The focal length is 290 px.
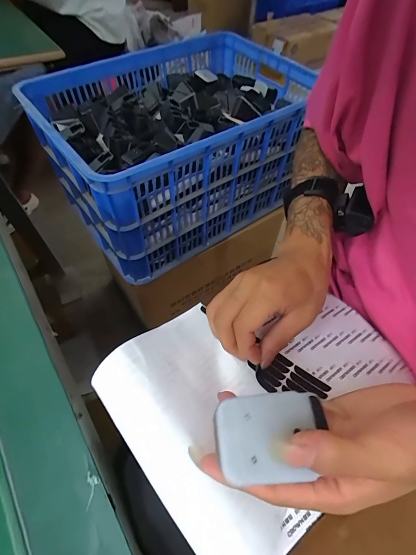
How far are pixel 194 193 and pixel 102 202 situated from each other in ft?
0.609

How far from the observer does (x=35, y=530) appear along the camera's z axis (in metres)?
0.192

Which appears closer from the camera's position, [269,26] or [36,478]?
[36,478]

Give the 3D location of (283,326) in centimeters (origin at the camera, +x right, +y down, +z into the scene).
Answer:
(7.0, 4.6, 26.8)

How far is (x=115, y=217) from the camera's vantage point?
19.81 inches

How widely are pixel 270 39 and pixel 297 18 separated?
29.7 cm

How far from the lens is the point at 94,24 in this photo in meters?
1.197

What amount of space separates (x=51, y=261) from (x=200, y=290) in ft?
2.103

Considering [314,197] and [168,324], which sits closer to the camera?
[168,324]

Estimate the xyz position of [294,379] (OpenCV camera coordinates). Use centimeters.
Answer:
(8.3, 9.7, 27.8)

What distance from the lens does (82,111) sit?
64.0 cm

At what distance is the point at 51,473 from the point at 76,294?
1.023m

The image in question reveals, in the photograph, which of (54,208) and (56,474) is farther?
(54,208)

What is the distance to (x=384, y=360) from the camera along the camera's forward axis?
0.975 ft

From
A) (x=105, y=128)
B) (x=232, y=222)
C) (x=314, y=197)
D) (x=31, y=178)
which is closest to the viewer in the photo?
(x=314, y=197)

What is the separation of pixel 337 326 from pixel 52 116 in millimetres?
683

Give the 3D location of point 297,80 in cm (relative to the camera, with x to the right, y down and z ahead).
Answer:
(21.1, -46.4, 68.4)

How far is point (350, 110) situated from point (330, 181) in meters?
0.085

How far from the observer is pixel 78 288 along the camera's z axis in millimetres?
1148

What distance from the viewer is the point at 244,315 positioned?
0.251 meters

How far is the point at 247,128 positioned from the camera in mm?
538

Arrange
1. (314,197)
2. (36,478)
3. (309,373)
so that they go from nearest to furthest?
1. (36,478)
2. (309,373)
3. (314,197)

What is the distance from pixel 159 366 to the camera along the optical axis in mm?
242
